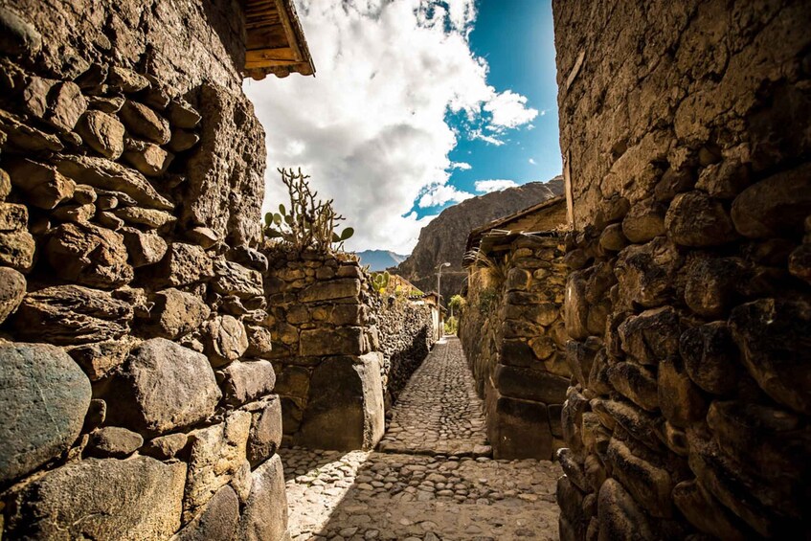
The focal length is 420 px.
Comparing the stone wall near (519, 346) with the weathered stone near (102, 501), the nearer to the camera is the weathered stone.
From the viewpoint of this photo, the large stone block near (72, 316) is one hundred fifty centimetres away.
